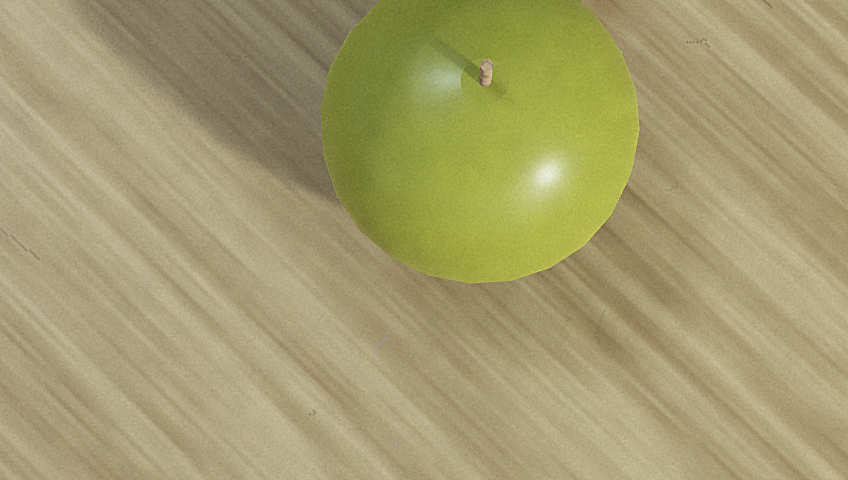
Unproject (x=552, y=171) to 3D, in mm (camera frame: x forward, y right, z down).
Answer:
(470, 26, -14)

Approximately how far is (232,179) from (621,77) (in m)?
0.10

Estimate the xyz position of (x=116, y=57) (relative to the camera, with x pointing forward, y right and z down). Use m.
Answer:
(0.533, -0.071, -0.042)

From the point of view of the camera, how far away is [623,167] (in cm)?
48.5

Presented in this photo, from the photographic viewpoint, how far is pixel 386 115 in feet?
1.55

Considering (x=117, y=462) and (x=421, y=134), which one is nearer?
(x=421, y=134)

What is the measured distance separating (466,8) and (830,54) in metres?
0.10

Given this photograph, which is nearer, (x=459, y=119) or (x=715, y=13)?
(x=459, y=119)

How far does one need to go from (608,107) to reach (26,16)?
0.14 metres

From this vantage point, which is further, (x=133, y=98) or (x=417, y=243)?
(x=133, y=98)

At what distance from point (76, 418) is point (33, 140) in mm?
65

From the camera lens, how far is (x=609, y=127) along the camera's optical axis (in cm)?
47.7

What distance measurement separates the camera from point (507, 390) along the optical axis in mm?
516

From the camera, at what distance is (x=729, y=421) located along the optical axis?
51.5 cm

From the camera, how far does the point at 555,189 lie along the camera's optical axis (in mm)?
472

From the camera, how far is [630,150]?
19.18 inches

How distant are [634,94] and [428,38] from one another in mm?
49

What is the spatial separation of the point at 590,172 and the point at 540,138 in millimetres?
14

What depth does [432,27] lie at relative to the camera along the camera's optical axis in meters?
0.47

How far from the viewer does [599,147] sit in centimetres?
47.5

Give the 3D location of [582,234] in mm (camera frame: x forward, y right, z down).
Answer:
(486, 33, -1)
